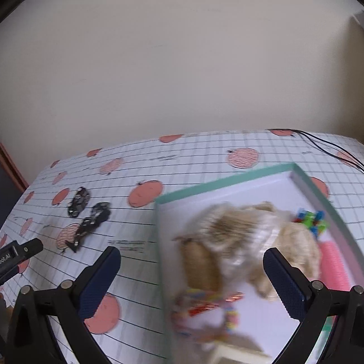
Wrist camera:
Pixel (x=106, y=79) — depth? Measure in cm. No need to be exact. 42
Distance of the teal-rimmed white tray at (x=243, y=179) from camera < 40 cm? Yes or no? yes
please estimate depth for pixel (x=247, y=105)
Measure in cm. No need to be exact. 39
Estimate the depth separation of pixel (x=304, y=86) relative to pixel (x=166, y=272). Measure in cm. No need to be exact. 12
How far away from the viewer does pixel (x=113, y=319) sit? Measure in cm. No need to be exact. 15
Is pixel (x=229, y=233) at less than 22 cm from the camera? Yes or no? yes
